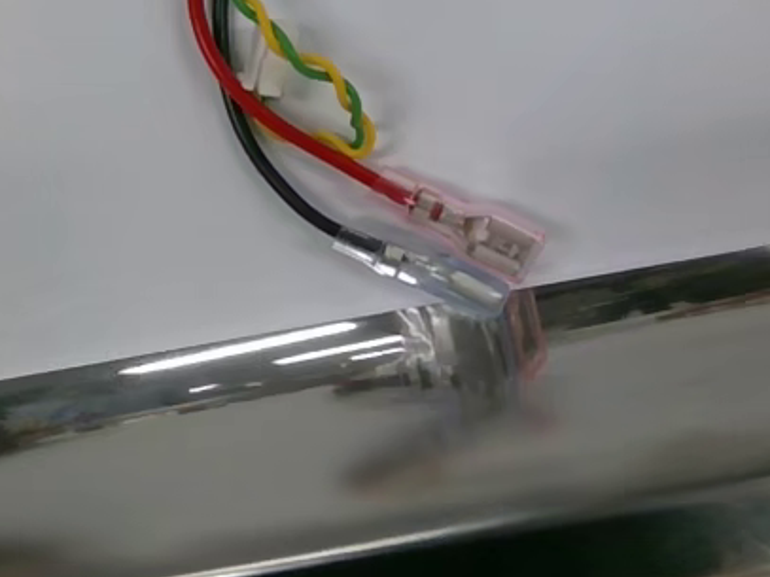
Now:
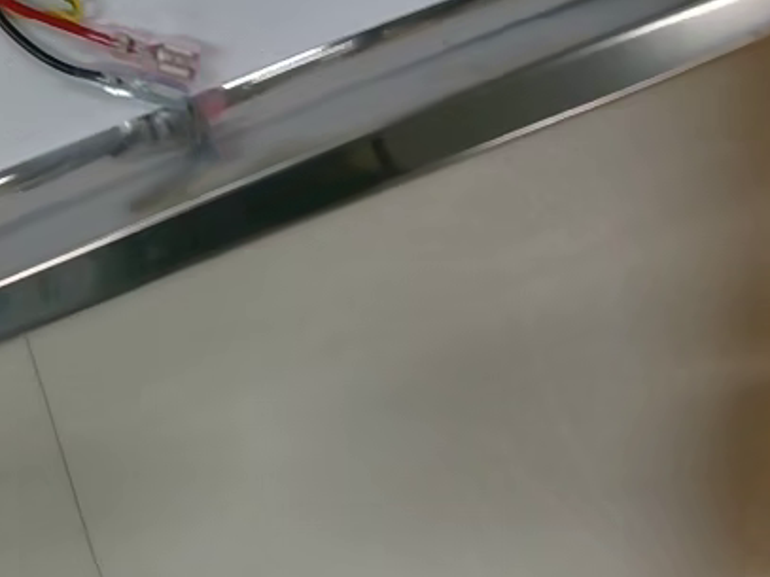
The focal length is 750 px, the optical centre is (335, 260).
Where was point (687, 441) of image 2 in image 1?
out of view
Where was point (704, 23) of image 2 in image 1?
out of view
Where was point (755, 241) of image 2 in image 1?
out of view
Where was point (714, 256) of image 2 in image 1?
out of view
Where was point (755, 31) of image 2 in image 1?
out of view
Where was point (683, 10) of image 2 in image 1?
out of view
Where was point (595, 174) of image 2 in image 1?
out of view
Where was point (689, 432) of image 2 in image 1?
out of view
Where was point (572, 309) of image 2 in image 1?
out of view
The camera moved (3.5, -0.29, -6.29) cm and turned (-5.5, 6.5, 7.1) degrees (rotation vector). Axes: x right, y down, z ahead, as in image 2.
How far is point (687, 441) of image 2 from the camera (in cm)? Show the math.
Match in image 1: out of view, so can't triangulate
Depth by eye ~ 19.8 cm
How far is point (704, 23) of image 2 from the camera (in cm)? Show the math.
Match in image 1: out of view, so can't triangulate
Depth by eye ~ 13.3 cm
